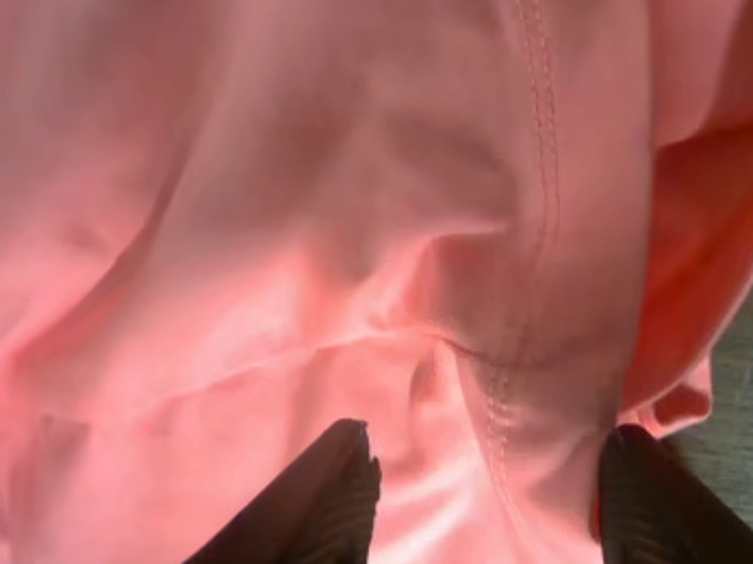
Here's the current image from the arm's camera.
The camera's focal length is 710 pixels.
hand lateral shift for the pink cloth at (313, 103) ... Left 0.028m
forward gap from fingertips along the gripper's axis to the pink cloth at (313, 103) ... 0.040m
